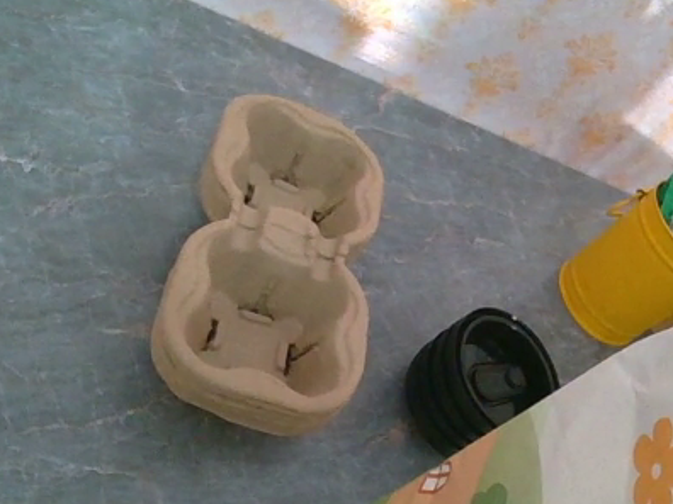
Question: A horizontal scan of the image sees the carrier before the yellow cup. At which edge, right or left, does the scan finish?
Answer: right

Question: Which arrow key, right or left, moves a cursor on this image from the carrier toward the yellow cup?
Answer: right

